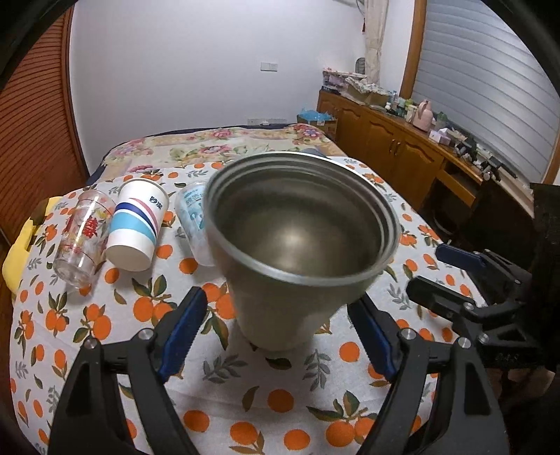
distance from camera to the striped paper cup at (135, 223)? 17.6 cm.
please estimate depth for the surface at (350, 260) The surface at (350, 260) sits about 11.8 cm away.
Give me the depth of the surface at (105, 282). Somewhere near 17.6 cm.
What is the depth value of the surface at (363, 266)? 10.6 cm, roughly.
